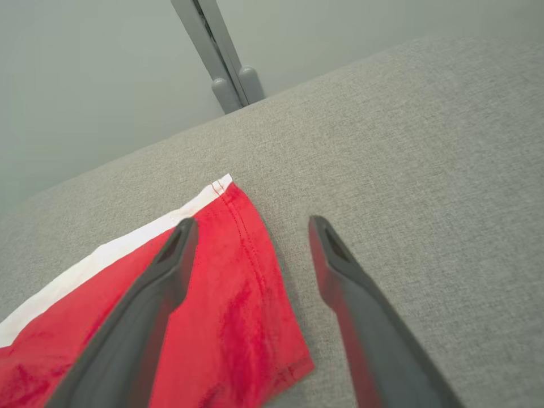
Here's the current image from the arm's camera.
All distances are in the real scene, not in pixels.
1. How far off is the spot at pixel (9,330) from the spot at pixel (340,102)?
35.7 centimeters.
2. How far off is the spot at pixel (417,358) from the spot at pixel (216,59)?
65.9 centimeters.
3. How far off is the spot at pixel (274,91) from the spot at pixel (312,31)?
14.7 centimeters.
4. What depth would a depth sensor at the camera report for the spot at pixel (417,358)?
6.0 centimeters.
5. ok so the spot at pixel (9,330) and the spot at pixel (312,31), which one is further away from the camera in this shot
The spot at pixel (312,31).
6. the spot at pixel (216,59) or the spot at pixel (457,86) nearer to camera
The spot at pixel (457,86).
